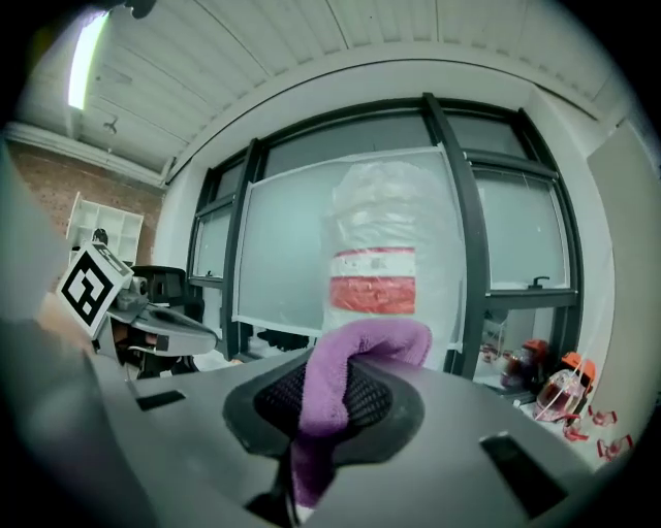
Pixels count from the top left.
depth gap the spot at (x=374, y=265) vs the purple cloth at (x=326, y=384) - 15.0 cm
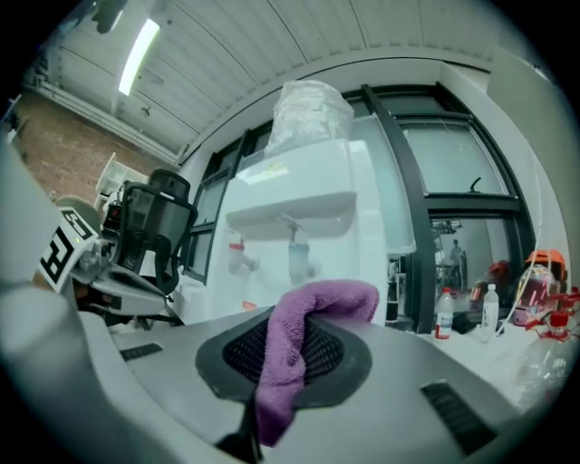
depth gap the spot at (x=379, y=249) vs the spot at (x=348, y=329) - 6.4 cm
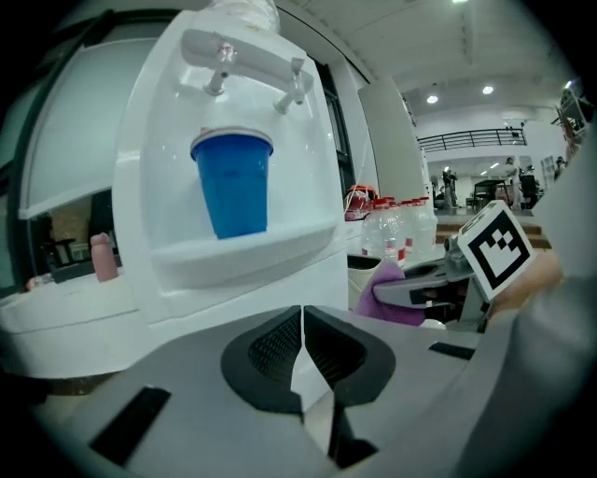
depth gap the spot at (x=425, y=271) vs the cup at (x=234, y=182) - 6.5 cm
